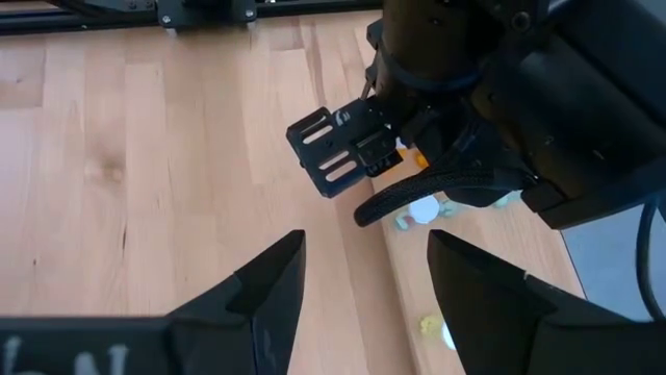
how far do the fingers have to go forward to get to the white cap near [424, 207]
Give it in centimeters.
18.2 cm or so.
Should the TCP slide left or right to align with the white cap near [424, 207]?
The answer is right.
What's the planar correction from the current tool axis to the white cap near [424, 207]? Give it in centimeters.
Move 7.5 cm to the right and 7.2 cm down.
